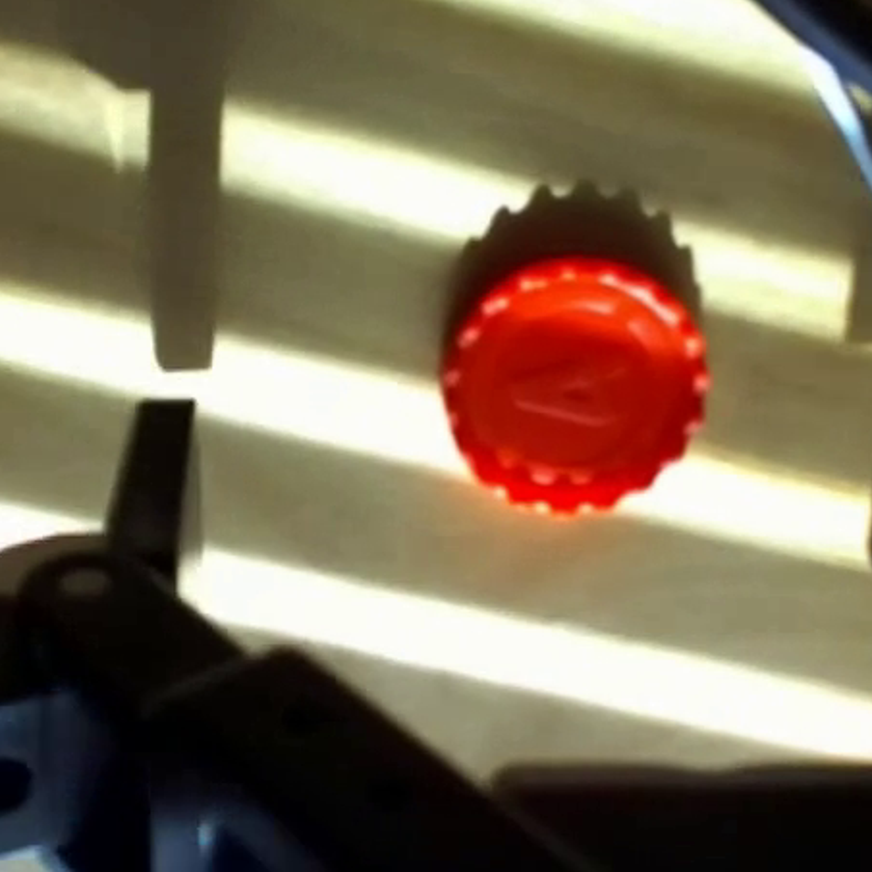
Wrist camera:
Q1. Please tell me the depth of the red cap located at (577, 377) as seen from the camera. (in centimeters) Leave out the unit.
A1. 16.5

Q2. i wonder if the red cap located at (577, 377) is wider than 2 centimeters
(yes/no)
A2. yes

